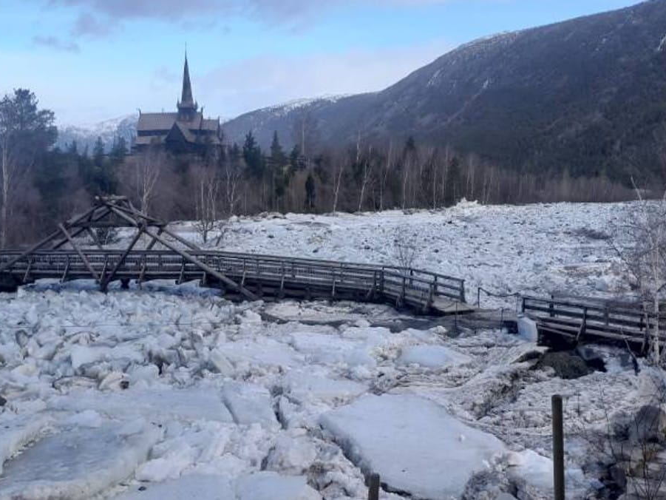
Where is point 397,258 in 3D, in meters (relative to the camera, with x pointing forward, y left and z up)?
(34.48, -3.01, -0.40)

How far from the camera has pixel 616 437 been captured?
11906 mm

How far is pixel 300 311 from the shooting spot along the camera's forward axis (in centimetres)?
2314

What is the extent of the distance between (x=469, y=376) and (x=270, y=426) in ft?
16.1

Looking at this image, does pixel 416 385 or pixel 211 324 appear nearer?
pixel 416 385

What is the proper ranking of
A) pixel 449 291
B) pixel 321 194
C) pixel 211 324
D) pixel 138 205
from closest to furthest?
pixel 211 324
pixel 449 291
pixel 138 205
pixel 321 194

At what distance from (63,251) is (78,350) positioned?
12788mm

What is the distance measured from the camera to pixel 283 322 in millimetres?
21572

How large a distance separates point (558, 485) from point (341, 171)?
174 ft

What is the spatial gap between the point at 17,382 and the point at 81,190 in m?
39.5

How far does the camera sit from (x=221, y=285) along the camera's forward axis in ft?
86.0

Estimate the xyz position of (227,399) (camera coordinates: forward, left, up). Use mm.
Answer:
(14149, 2012, -2853)

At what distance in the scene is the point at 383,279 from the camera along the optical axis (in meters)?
24.1

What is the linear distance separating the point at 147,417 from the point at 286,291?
12.3 m

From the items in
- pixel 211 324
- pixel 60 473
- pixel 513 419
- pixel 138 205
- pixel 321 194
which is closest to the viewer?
pixel 60 473

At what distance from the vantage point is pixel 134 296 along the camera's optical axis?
1015 inches

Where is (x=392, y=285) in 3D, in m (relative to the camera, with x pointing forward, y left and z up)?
(23.98, -1.93, -1.17)

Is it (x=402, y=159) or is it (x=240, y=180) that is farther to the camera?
(x=402, y=159)

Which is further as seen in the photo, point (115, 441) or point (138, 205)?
point (138, 205)

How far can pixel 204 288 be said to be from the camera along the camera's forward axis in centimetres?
2644

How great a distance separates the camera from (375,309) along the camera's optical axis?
75.9ft

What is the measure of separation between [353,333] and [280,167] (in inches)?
1775

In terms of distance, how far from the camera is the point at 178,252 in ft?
84.6
